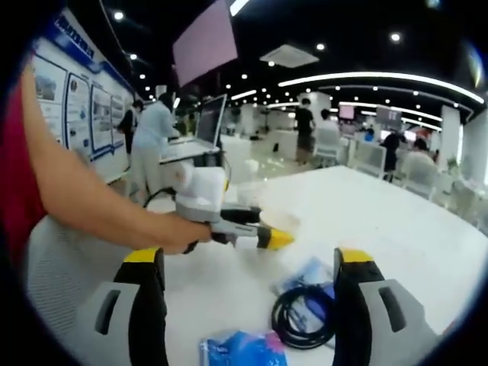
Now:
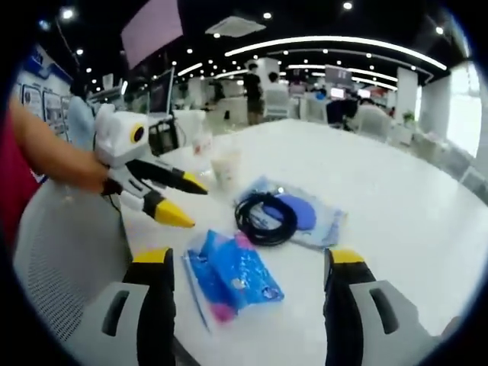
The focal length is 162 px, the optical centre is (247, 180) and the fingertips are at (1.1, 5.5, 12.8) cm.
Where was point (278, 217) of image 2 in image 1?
[320, 314]
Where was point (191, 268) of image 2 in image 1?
[207, 357]
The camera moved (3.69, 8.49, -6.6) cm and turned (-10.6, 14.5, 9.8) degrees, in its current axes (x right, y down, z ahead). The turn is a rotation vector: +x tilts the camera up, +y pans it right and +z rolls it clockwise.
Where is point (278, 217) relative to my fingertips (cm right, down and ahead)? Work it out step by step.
Match in image 1: (320, 314)
Lens distortion: too large to triangulate
Depth by eye ~ 29.0 cm
Right of the camera ~ 5.8 cm
Down from the camera ~ 6.9 cm
From the fingertips = (right, down, depth) - fingertips = (5.8, 6.9, 29.0) - (1.1, 5.5, 12.8) = (4.7, 1.4, 16.2) cm
Would closing now pinch that exact spot? no
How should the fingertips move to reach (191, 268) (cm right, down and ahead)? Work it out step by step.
Match in image 1: (207, 357)
Lens distortion: too large to triangulate
Depth by eye ~ 19.9 cm
Right of the camera ~ -8.0 cm
Down from the camera ~ 12.8 cm
From the fingertips = (right, down, depth) - fingertips = (-8.0, 12.8, 19.9) - (1.1, 5.5, 12.8) = (-9.1, 7.3, 7.1) cm
Would closing now pinch that exact spot? no
